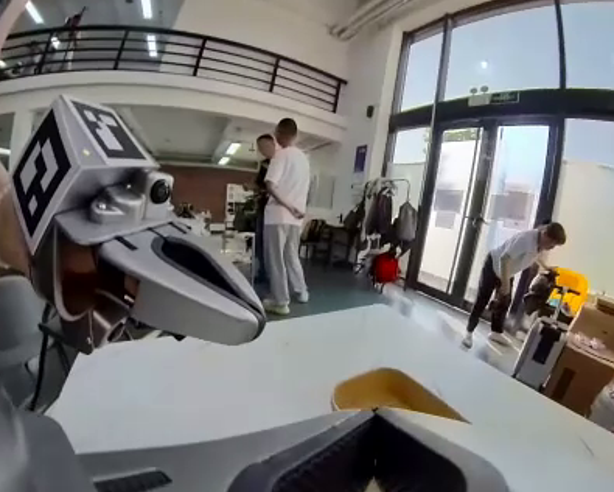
> At which pixel can you see any container, and how far away, in feet? (Use n/a if it's out of view.)
(x=395, y=388), 0.9 ft
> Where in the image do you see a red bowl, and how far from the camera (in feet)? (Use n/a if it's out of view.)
n/a
